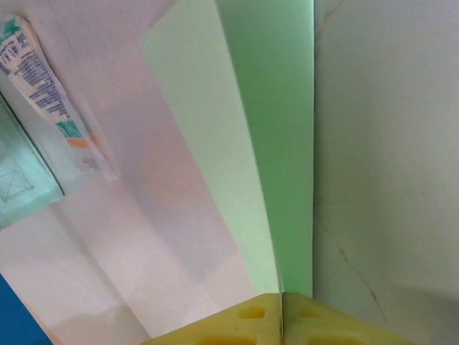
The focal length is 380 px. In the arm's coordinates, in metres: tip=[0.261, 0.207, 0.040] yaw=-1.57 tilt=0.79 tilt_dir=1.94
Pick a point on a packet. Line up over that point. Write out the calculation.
Packet: pixel (34, 80)
Going straight down, the gripper lands at: (353, 243)
Gap right in the image ≈ -0.247 m
Gap up in the image ≈ -0.030 m (measured in the arm's xy plane; from this camera angle, the point appears above the landing spot)
Image right, in the arm's axes = (cos(yaw), sin(yaw)) = (cos(-1.57), sin(-1.57)) = (0.001, -1.000)
Image up, in the arm's axes = (-sin(yaw), cos(yaw)) = (1.000, 0.001)
Move = gap right · image right + gap up · image up = -0.247 · (0.001, -1.000) + (-0.030) · (1.000, 0.001) = (-0.030, 0.247) m
Goal = tip + move = (0.261, 0.207) + (-0.030, 0.247) = (0.231, 0.454) m
Distance to move = √((-0.030)² + 0.247²) = 0.249 m
Lined up before the move (within 0.02 m)? 0.249 ≥ 0.02, so no
